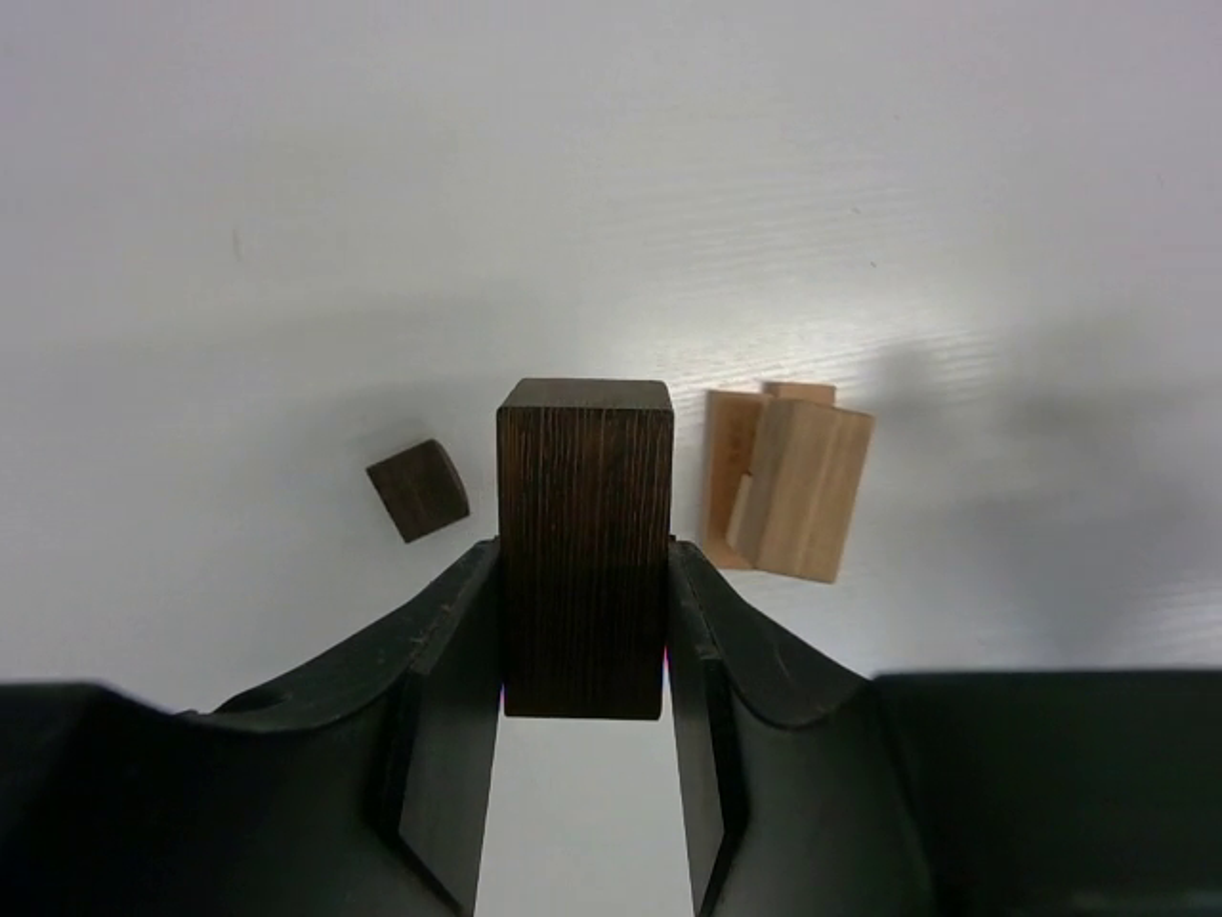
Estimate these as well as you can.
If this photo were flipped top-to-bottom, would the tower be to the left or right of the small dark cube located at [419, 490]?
right
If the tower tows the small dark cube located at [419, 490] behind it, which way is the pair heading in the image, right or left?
right
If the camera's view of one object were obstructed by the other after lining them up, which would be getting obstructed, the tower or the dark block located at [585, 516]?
the tower
